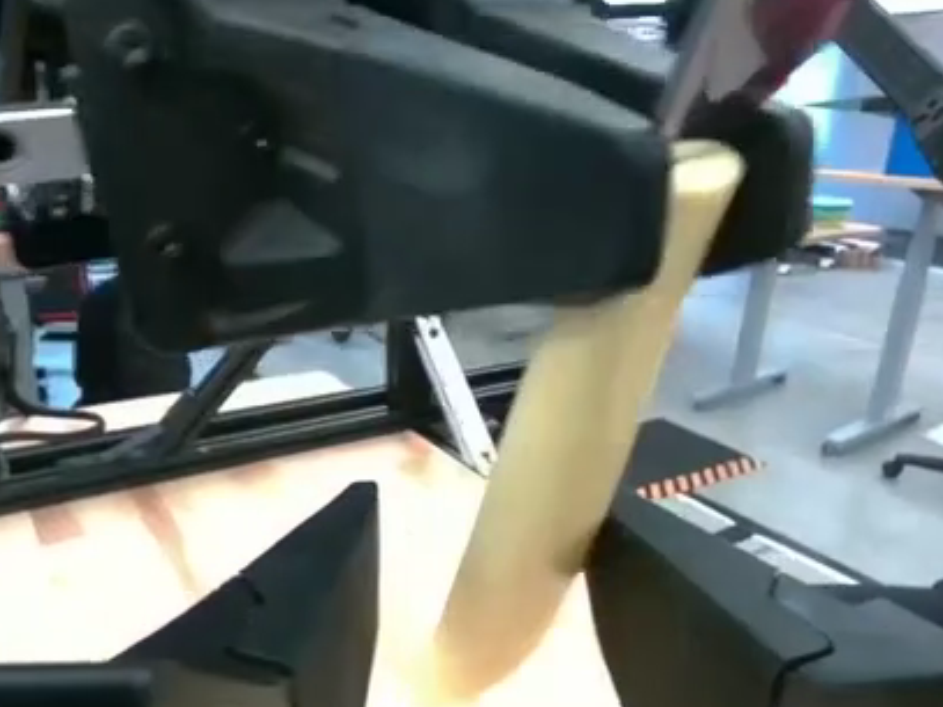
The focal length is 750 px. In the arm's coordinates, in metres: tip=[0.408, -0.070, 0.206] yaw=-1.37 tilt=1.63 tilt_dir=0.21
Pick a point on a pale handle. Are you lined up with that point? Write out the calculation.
Pale handle: pixel (557, 462)
Going straight down, the gripper lands at: (482, 516)
Offset right in the image ≈ 0.005 m
Offset up in the image ≈ -0.025 m, ignoring height (the point only appears above the landing spot because of the viewpoint)
Image right, in the arm's axes = (cos(yaw), sin(yaw)) = (cos(-1.37), sin(-1.37)) = (0.199, -0.980)
Image up, in the arm's axes = (-sin(yaw), cos(yaw)) = (0.980, 0.199)
Move = offset right × image right + offset up × image up = 0.005 × (0.199, -0.980) + (-0.025) × (0.980, 0.199) = (-0.024, -0.010) m
Goal = tip + move = (0.408, -0.070) + (-0.024, -0.010) = (0.384, -0.080) m
Distance to move = √((-0.024)² + (-0.010)²) = 0.026 m
Lined up (within 0.02 m)? 0.026 ≥ 0.02, so no
